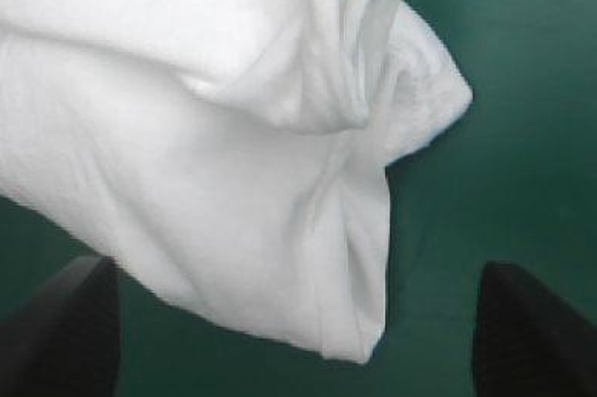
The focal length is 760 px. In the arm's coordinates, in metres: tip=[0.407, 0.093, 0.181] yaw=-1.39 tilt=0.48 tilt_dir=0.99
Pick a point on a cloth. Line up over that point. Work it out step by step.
Cloth: pixel (158, 51)
Spot straight below the gripper: (416, 219)
Gap right in the image ≈ -0.048 m
Gap up in the image ≈ 0.044 m
Image right, in the arm's axes = (cos(yaw), sin(yaw)) = (cos(-1.39), sin(-1.39)) = (0.180, -0.984)
Image up, in the arm's axes = (-sin(yaw), cos(yaw)) = (0.984, 0.180)
Move = gap right * image right + gap up * image up = -0.048 * (0.180, -0.984) + 0.044 * (0.984, 0.180) = (0.035, 0.055) m
New position = tip + move = (0.407, 0.093) + (0.035, 0.055) = (0.442, 0.148) m
Distance to move = sqrt(0.035^2 + 0.055^2) = 0.065 m
Lined up before moving (within 0.02 m)? 0.065 >= 0.02, so no
